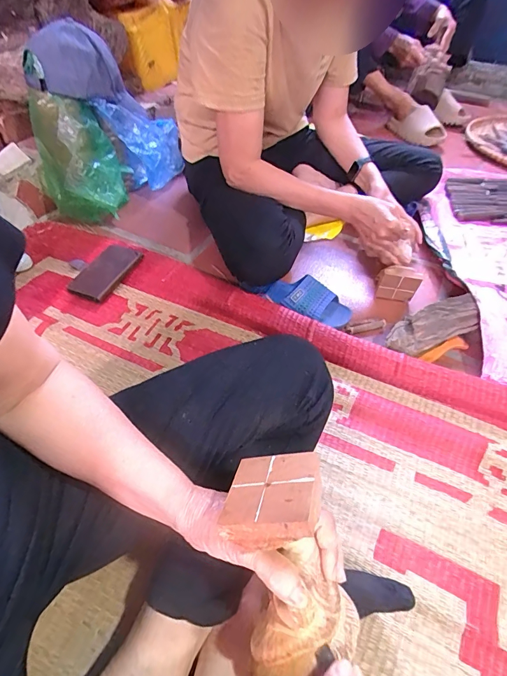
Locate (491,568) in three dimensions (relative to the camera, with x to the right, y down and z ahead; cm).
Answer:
(28.5, 27.5, 46.1)

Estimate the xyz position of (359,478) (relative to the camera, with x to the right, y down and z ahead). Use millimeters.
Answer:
(146, 195, 531)

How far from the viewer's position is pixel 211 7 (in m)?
0.587

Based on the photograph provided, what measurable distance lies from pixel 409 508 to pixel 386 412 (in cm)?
13.5

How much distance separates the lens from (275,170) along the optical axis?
721mm

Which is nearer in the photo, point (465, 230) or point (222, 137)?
point (222, 137)

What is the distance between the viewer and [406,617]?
424 millimetres

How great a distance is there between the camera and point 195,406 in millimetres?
386

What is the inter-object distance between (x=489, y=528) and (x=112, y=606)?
0.463 metres

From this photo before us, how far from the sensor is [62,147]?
747 millimetres

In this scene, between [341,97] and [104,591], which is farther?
[341,97]

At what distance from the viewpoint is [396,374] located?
61.4cm

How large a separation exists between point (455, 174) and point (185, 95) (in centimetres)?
75.9

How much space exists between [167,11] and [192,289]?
818 mm

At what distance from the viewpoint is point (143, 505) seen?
1.120ft

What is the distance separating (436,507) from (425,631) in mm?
141

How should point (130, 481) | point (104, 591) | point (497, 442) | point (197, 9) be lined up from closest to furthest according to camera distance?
point (130, 481) < point (104, 591) < point (497, 442) < point (197, 9)

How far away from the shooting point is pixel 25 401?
339 millimetres

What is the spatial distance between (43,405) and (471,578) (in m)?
0.506

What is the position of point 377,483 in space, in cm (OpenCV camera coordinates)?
(17.0, 20.0, 52.8)

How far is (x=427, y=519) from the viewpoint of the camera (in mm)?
495

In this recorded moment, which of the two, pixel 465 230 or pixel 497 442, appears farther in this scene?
pixel 465 230

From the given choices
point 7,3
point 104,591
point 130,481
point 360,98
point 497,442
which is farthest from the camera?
point 360,98
